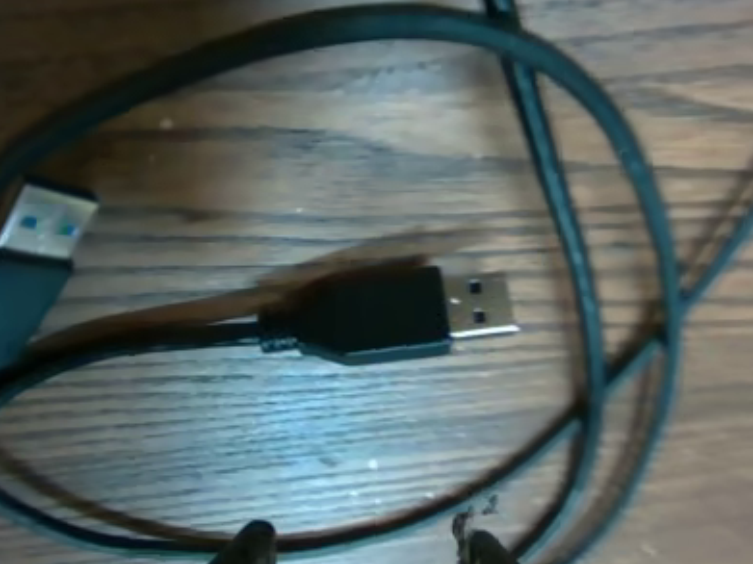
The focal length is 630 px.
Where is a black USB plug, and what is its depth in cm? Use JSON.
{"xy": [378, 316], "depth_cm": 11.9}
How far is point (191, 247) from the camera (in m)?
0.12
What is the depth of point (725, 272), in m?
0.14
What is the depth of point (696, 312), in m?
0.15
